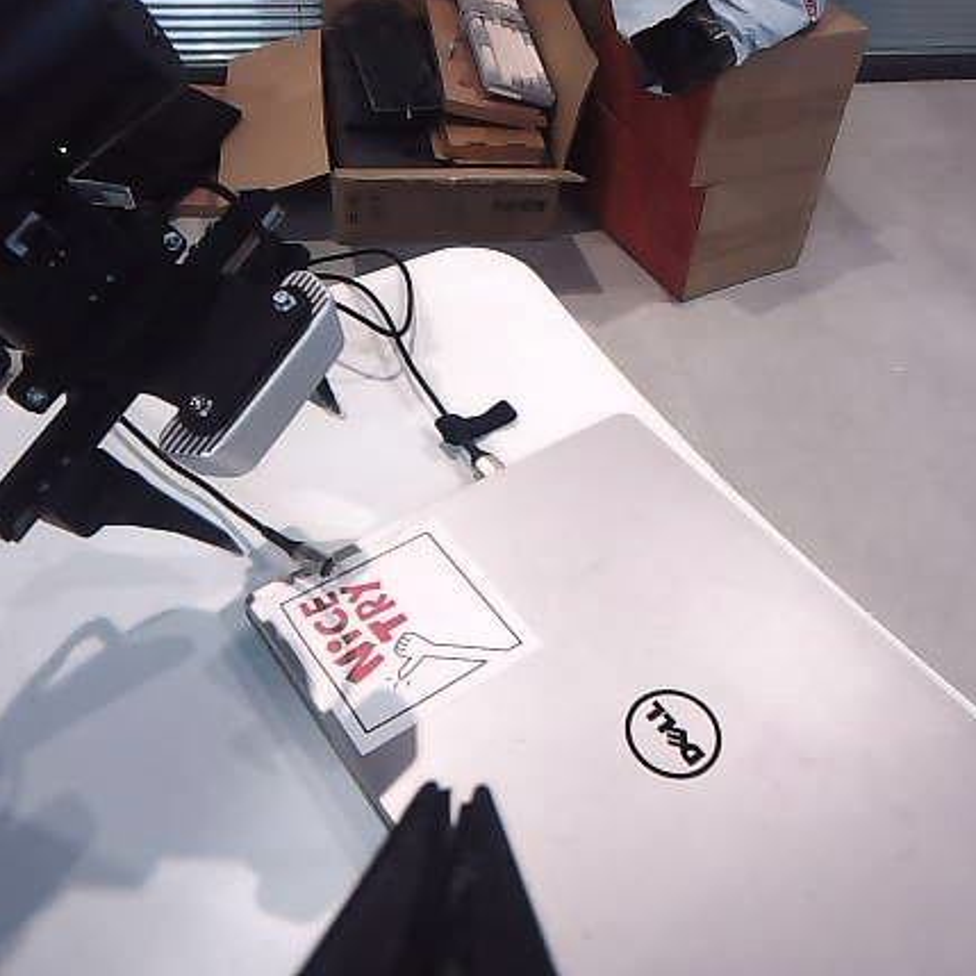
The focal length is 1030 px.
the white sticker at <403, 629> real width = 88mm
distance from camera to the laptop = 415mm
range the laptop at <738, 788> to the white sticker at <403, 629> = 156mm
